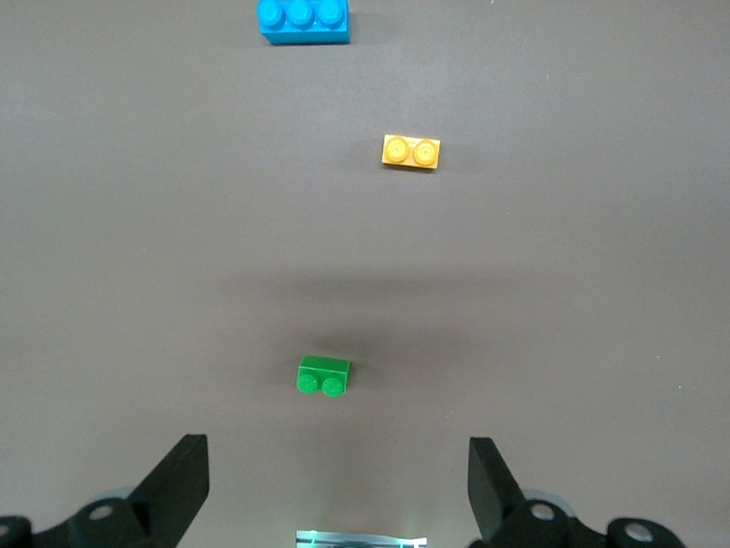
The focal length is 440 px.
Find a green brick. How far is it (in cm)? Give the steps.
Location: (323, 377)
Edges: (298, 373), (348, 379)
Size in the image = sqrt((348 - 298)**2 + (379 - 373)**2) = 50 px
Actual size ~ 6.5 cm
Depth = focal length * actual size / size in the image = 440 * 6.5 / 50 = 57.2 cm
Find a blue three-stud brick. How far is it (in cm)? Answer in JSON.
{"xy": [302, 19], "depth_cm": 45.6}
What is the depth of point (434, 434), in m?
0.619
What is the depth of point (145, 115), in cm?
53.6
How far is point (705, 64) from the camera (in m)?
0.491
